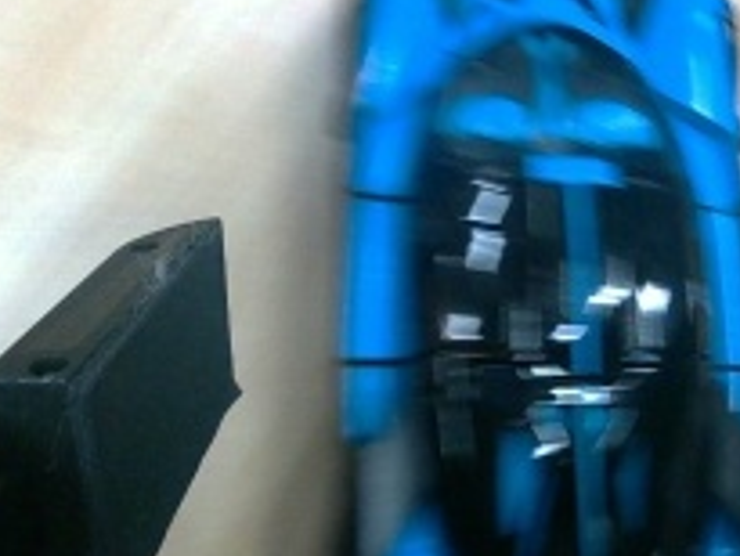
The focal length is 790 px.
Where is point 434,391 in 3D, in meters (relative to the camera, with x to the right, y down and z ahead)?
(0.008, 0.013, 0.092)

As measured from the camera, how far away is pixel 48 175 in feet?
0.475

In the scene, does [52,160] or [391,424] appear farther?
[52,160]

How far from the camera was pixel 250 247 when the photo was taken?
0.464ft

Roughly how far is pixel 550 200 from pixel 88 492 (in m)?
0.061

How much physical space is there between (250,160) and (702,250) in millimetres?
81

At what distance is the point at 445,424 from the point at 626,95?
6.2cm

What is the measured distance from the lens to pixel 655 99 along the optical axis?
11.8 centimetres

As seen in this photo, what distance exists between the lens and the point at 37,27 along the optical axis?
152 millimetres

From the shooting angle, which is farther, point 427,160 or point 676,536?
point 427,160

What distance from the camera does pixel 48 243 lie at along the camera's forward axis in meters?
0.141

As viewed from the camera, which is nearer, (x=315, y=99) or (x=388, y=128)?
(x=388, y=128)

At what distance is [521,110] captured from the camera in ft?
0.393

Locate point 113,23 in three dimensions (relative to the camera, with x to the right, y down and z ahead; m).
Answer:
(-0.049, -0.049, 0.153)

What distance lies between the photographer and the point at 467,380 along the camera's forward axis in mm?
92

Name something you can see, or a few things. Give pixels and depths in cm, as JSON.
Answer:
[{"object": "toy car", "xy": [550, 337], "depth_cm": 9.2}]

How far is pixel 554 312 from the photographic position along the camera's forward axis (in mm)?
93

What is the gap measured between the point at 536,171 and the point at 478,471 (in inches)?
1.50
